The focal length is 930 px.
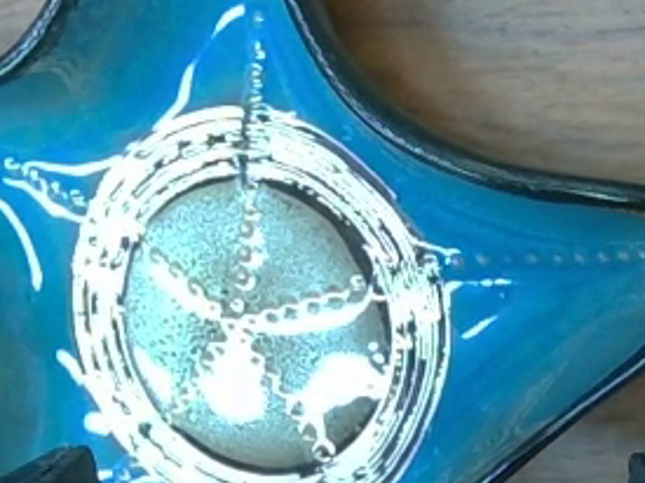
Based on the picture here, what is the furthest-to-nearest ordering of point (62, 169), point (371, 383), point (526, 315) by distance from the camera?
point (62, 169) > point (371, 383) > point (526, 315)

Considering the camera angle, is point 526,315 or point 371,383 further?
point 371,383

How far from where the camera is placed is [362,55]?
215 mm

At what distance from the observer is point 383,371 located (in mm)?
214

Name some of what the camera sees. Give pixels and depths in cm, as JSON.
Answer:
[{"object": "blue star-shaped plate", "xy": [254, 317], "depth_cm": 22.7}]

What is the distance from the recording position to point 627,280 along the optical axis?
168 millimetres

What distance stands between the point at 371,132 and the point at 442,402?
0.07 metres

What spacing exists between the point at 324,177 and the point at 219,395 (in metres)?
0.06

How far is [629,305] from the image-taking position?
166 millimetres

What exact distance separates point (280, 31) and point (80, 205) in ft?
0.24

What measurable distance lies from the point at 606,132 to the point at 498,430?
67 mm

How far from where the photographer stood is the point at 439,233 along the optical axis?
20.0cm

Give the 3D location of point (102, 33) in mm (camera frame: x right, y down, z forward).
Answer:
(-47, -44, 208)

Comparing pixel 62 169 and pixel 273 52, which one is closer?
pixel 273 52

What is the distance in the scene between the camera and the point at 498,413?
187 mm

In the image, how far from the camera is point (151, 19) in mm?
211

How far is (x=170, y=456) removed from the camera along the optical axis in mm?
243

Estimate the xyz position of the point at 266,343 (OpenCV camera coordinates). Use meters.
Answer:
(-0.014, 0.025, 0.227)
